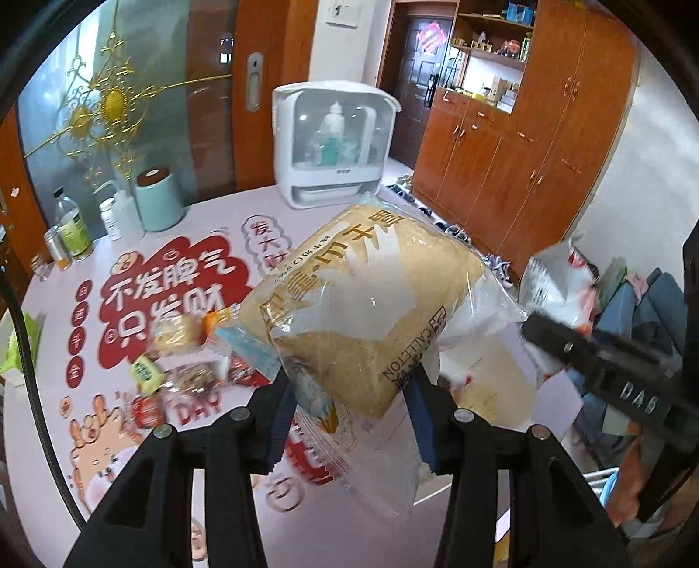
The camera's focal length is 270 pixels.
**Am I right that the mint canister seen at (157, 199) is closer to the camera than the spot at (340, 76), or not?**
yep

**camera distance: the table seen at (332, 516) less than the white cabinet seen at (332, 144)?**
yep

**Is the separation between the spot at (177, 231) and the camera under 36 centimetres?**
nope

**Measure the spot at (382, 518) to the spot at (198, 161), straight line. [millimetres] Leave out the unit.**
828

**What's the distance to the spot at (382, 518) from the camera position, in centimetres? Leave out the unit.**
23.8

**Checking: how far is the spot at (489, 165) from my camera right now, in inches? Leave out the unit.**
60.2

